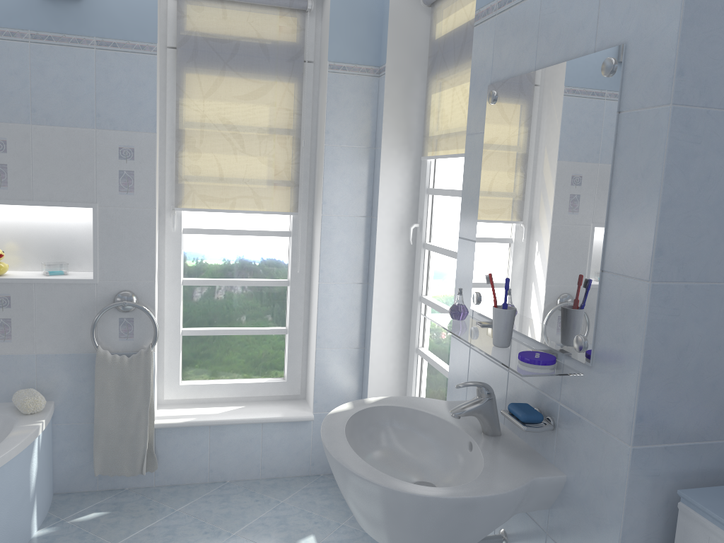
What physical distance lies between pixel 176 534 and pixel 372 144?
1951 millimetres

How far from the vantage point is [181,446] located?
302cm

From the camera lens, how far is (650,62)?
1.21m

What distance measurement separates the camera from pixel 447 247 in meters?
2.70

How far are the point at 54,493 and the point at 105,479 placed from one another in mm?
228

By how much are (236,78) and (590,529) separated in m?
2.46

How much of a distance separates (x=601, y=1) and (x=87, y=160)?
2.19 m

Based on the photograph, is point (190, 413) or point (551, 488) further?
point (190, 413)

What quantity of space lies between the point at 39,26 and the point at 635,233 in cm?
251

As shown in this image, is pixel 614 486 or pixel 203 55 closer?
pixel 614 486

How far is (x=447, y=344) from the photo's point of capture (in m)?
2.68

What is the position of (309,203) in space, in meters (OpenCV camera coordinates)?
(-0.27, -0.35, 3.21)

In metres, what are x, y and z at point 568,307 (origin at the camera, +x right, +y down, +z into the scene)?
(0.48, 0.08, 1.45)

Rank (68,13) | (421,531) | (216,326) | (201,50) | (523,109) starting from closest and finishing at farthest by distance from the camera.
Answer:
(421,531) → (523,109) → (68,13) → (201,50) → (216,326)

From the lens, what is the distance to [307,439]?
3180 millimetres

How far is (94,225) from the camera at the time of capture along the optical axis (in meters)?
2.77

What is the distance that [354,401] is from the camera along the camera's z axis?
6.16 ft

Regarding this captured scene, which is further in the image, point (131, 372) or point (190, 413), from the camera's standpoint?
point (190, 413)

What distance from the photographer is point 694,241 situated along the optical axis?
122 cm

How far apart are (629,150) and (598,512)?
768mm

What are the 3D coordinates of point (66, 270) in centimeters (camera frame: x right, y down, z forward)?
(-135, 0, 286)

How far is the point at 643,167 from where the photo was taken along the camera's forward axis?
4.02 ft

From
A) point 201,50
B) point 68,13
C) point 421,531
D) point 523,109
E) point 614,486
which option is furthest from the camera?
point 201,50
